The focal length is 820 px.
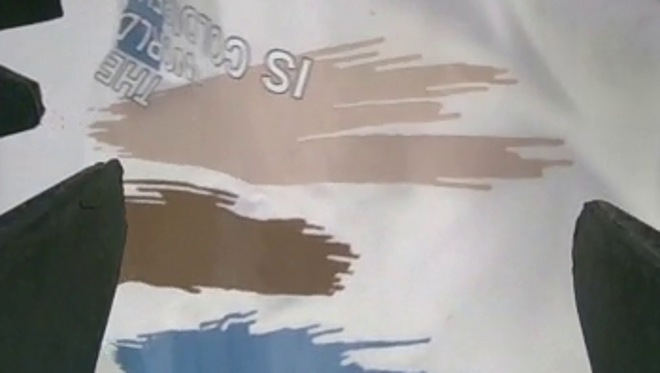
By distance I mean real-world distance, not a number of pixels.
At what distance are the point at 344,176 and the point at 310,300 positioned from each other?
0.041 m

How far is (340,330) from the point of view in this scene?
240 mm

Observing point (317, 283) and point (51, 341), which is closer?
point (51, 341)

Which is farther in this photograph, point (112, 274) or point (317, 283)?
point (317, 283)

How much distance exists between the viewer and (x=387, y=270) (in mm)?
227

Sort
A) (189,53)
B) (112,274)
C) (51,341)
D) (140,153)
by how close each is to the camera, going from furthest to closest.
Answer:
(140,153) → (189,53) → (112,274) → (51,341)

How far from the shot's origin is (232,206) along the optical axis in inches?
10.75

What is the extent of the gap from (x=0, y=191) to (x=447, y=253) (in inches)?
14.24

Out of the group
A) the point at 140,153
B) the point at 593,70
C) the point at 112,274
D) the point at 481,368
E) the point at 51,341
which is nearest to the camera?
the point at 51,341

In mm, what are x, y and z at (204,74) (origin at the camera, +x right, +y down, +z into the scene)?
(-42, -38, 273)

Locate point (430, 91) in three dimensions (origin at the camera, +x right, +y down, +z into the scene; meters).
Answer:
(0.026, -0.025, 0.208)

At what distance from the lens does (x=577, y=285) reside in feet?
0.479

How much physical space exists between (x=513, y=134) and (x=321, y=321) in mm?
85

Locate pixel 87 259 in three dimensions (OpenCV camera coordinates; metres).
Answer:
(-0.039, 0.011, 0.134)

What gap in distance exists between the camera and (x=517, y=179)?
0.198m

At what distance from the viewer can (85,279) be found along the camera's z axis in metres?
0.133

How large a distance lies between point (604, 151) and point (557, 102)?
16 mm

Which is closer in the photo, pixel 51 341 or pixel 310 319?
pixel 51 341

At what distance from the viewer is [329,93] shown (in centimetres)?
23.0

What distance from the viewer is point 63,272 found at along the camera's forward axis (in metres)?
0.122

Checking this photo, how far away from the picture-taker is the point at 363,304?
234 mm

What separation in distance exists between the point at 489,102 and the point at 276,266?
0.094 m

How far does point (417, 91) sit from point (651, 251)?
0.106 metres
